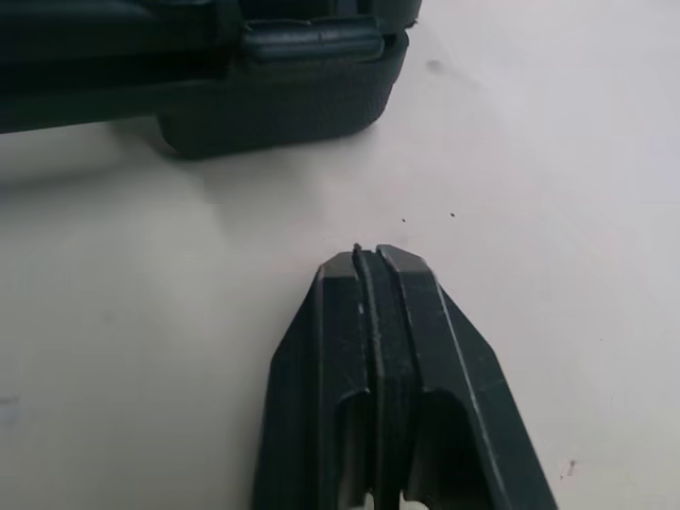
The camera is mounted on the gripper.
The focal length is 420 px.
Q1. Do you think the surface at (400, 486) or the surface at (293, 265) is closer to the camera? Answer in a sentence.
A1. In the comparison between the surface at (400, 486) and the surface at (293, 265), the closer to the camera is the surface at (400, 486).

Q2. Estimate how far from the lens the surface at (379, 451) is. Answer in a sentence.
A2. The estimated depth of the surface at (379, 451) from the camera is 60mm.

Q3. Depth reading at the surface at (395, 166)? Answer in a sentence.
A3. From the viewpoint of this photo, the surface at (395, 166) is 130mm away.

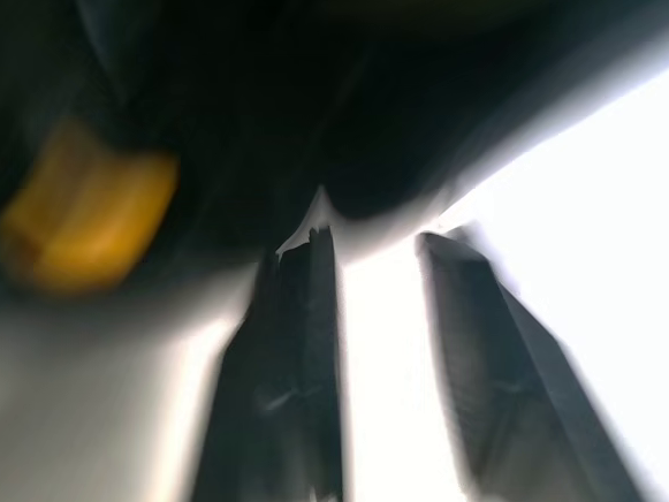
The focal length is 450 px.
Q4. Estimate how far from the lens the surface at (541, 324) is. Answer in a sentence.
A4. The estimated depth of the surface at (541, 324) from the camera is 66mm.

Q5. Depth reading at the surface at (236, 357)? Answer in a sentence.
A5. From the viewpoint of this photo, the surface at (236, 357) is 61mm away.

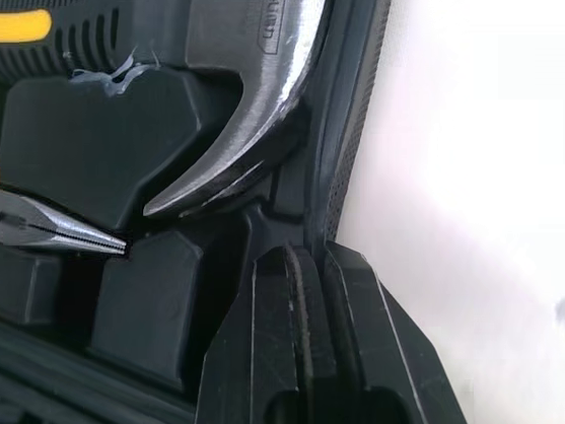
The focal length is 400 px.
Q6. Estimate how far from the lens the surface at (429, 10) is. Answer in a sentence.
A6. The estimated depth of the surface at (429, 10) from the camera is 106mm.

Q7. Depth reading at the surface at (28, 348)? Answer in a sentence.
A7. From the viewpoint of this photo, the surface at (28, 348) is 110mm away.

